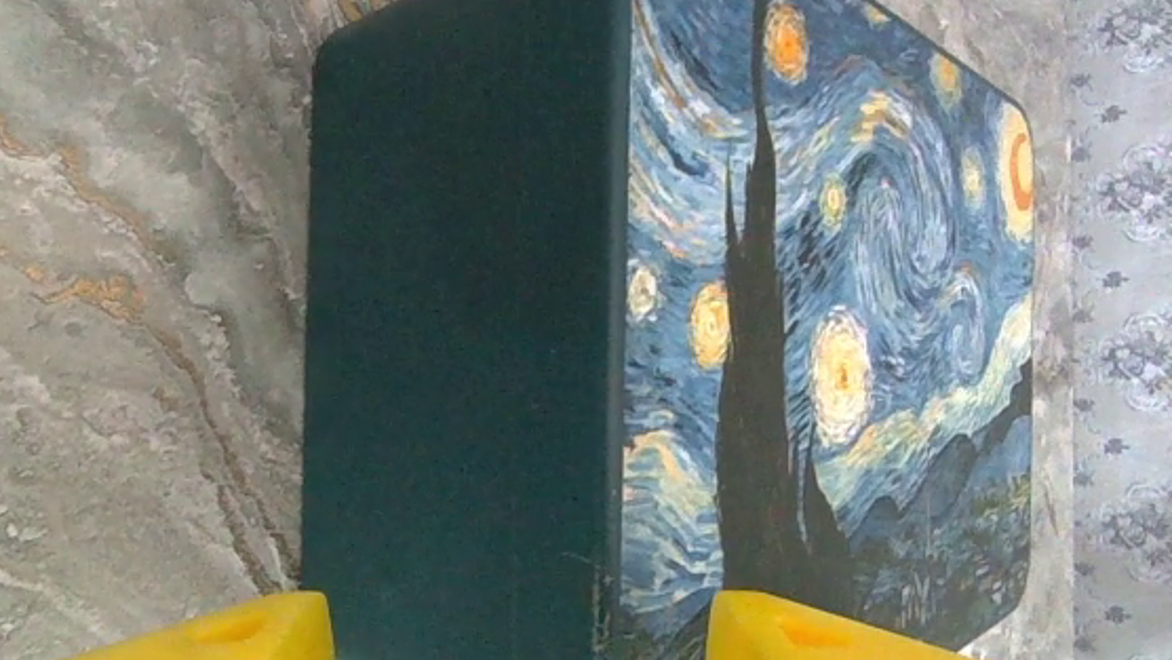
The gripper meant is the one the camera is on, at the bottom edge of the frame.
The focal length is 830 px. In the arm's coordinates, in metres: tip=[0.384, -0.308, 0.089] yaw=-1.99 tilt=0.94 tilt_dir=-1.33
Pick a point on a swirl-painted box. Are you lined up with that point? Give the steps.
Swirl-painted box: pixel (669, 323)
Spot straight below the gripper: (208, 541)
Offset right in the image ≈ 0.022 m
Offset up in the image ≈ 0.035 m
Image right, in the arm's axes = (cos(yaw), sin(yaw)) = (cos(-1.99), sin(-1.99)) = (-0.407, -0.913)
Image up, in the arm's axes = (-sin(yaw), cos(yaw)) = (0.913, -0.407)
Move = offset right · image right + offset up · image up = 0.022 · (-0.407, -0.913) + 0.035 · (0.913, -0.407) = (0.023, -0.034) m
Goal = tip + move = (0.384, -0.308) + (0.023, -0.034) = (0.407, -0.342) m
Length of the move = √(0.023² + (-0.034)²) = 0.041 m
Lined up (within 0.02 m)? 0.041 ≥ 0.02, so no
